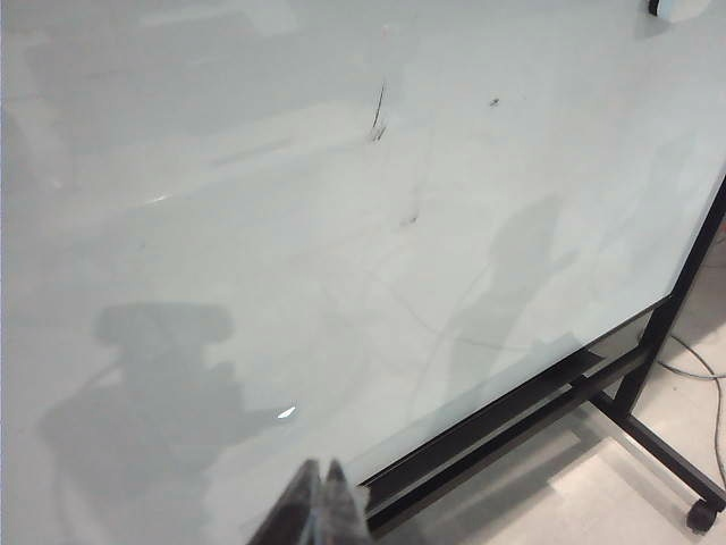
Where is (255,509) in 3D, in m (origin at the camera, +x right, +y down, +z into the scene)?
(-0.115, 0.232, 0.510)

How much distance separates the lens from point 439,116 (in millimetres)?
394

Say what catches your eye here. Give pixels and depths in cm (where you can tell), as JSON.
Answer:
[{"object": "cable", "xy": [709, 376]}, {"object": "eraser", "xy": [682, 10]}, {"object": "caster", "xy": [703, 517], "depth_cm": 100.5}]

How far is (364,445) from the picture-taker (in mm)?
568

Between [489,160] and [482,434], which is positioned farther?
[482,434]

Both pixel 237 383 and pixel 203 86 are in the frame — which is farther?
pixel 237 383

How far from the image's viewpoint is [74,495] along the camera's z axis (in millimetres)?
380

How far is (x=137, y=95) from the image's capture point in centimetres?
27.2

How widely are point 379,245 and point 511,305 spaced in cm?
23.8

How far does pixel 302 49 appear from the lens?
30.9 centimetres

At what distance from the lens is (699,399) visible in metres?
1.268

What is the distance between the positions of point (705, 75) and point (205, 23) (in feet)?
1.844

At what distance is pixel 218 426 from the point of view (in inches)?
16.73

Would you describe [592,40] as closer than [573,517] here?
Yes

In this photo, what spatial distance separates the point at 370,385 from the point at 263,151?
0.909 feet

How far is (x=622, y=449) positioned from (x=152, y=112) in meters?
1.176

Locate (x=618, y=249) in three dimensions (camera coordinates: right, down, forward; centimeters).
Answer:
(32.3, -3.2, 67.8)

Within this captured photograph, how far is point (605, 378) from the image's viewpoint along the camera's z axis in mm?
867
